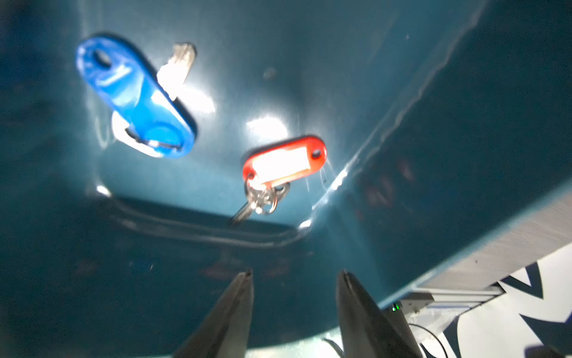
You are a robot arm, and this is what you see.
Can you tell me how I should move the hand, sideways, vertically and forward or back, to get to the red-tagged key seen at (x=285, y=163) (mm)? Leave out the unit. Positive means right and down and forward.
[-3, -43, 38]

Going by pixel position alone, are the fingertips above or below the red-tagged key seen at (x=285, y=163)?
below

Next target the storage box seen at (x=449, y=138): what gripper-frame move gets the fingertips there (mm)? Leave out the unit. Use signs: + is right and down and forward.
[69, -61, 22]

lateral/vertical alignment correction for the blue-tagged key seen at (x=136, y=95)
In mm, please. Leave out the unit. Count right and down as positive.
[-61, -78]

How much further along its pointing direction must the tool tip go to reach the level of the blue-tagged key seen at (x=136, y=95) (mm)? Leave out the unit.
21

